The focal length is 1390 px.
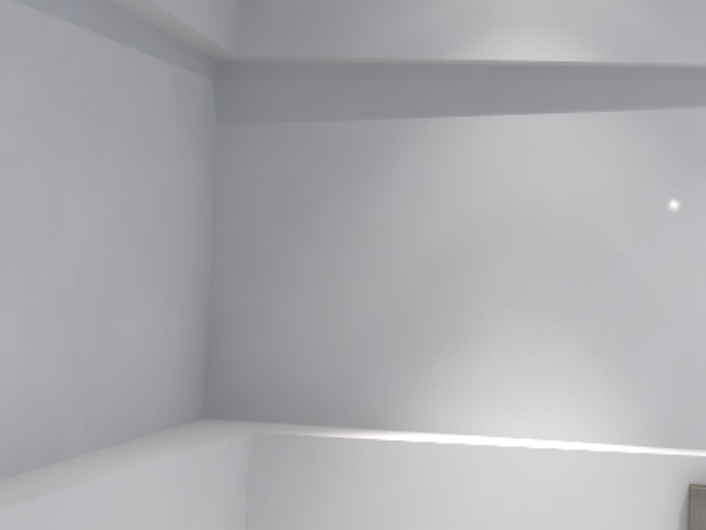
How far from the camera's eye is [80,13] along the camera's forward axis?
10.6 ft

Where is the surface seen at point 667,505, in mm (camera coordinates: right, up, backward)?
(870, -665, -3868)

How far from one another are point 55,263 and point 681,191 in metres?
1.85

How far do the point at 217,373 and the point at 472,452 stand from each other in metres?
0.85

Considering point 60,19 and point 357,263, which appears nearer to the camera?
point 60,19

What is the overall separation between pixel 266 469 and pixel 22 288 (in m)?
1.21

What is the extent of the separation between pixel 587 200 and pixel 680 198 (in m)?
0.27

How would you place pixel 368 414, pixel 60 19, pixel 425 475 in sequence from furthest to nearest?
pixel 368 414, pixel 425 475, pixel 60 19

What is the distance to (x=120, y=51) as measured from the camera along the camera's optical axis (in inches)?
137

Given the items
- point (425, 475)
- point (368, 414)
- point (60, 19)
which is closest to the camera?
point (60, 19)

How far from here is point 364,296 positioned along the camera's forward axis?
419 cm

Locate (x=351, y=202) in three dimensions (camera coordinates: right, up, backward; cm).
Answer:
(0, 19, -421)

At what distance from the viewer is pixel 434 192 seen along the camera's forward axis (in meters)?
4.16

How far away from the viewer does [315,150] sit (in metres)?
4.23

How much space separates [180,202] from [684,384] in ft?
5.04

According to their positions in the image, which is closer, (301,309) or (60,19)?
(60,19)

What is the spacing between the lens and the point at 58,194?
314 centimetres

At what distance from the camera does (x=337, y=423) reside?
4.20 meters

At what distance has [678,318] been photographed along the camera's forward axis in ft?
13.2

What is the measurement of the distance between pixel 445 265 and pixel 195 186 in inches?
30.6

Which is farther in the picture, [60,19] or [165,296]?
[165,296]

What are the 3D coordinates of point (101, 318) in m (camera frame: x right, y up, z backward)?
(-0.62, -0.13, -3.43)

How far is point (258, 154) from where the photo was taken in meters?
4.27
